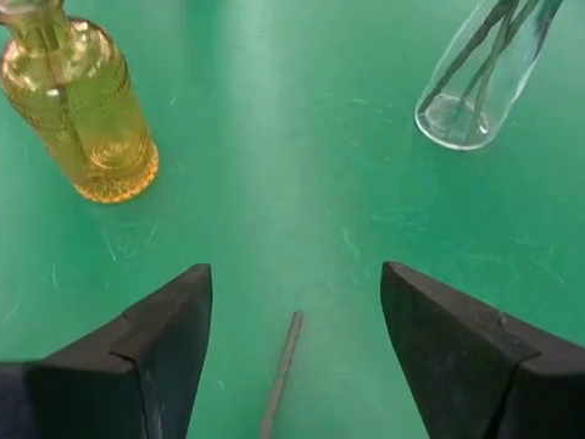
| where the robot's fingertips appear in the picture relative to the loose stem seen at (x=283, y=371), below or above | above |
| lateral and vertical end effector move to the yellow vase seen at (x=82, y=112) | 0.101 m left and 0.036 m up |
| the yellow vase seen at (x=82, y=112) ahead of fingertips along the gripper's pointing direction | 0.115 m |
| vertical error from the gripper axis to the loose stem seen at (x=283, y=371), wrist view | 0.094 m down |
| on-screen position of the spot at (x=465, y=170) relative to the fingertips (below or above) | above |
